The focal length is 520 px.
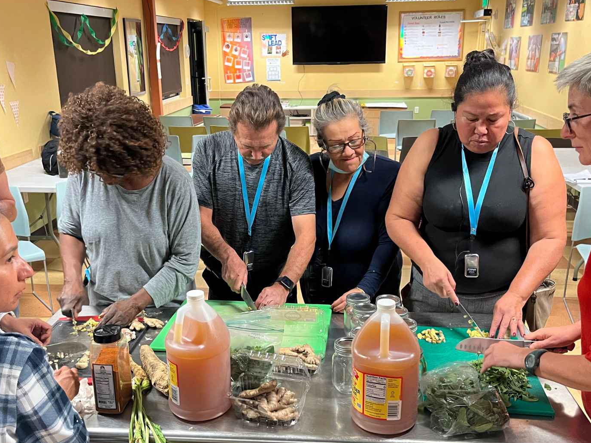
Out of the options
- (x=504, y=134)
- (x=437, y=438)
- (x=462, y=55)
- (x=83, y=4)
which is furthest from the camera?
(x=462, y=55)

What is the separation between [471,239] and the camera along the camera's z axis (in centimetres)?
173

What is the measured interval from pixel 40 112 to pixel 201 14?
5745 mm

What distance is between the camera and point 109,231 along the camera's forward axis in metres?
1.65

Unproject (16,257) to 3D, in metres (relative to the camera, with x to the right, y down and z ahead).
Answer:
(-0.58, 0.08, 1.06)

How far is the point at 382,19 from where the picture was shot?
9577 mm

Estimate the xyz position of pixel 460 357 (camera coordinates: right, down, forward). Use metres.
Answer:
(0.45, 0.37, 1.43)

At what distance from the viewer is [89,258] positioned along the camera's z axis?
1.76 m

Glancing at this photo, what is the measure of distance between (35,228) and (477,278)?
4.46 meters

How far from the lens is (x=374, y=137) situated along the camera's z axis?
579 centimetres

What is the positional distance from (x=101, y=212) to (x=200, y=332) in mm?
733

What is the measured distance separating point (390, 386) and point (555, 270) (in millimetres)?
3763

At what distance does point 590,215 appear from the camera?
3.29 metres

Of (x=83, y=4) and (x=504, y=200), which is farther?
(x=83, y=4)

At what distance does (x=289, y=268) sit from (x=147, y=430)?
85 centimetres

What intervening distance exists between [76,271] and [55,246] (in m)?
3.57

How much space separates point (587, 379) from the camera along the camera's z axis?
1.03 metres

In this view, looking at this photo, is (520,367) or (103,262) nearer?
(520,367)

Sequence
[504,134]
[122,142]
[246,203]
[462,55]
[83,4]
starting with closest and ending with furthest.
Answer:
1. [122,142]
2. [504,134]
3. [246,203]
4. [83,4]
5. [462,55]

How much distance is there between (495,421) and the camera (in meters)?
1.14

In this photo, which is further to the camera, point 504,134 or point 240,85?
point 240,85

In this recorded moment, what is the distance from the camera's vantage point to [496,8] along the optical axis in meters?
8.94

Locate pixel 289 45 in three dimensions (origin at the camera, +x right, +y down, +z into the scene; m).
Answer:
(-0.12, -3.40, 9.95)
